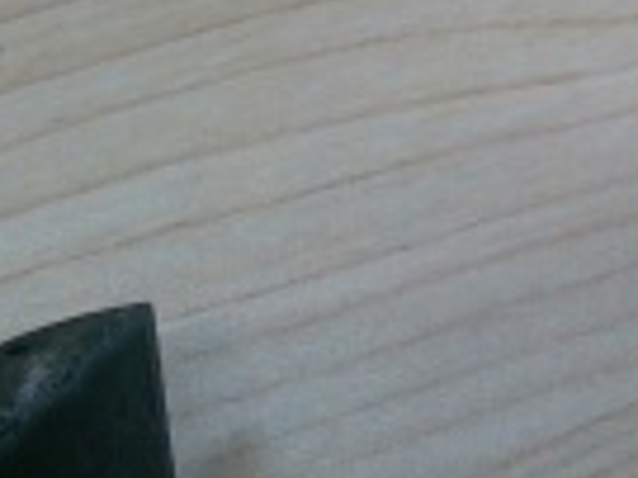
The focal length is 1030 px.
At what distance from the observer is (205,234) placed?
118 mm

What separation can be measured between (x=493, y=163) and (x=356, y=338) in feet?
0.083

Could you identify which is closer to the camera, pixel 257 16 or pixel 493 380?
pixel 493 380

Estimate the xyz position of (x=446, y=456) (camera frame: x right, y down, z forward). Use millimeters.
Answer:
(12, 21, 100)

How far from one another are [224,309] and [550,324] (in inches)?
1.34

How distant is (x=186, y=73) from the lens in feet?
0.423

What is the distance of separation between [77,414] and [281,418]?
0.098 ft

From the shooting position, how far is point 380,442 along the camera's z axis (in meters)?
0.102

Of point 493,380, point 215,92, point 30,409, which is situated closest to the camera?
point 30,409

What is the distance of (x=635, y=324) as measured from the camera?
0.335ft

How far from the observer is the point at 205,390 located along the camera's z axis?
0.109 metres

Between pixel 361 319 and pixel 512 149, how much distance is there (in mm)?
26

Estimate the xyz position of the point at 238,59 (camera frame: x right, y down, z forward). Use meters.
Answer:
(-0.009, -0.021, 0.129)

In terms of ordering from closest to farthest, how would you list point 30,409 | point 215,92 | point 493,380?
1. point 30,409
2. point 493,380
3. point 215,92

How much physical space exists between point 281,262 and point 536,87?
0.035 metres

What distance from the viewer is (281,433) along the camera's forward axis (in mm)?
105

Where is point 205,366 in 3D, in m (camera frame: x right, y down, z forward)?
(-0.011, 0.013, 0.110)

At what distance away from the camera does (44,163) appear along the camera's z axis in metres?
0.126

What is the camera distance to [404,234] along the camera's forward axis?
0.113 meters

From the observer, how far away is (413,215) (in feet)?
0.373

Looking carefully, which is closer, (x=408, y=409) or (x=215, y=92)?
(x=408, y=409)

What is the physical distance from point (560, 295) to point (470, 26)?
3.7 centimetres
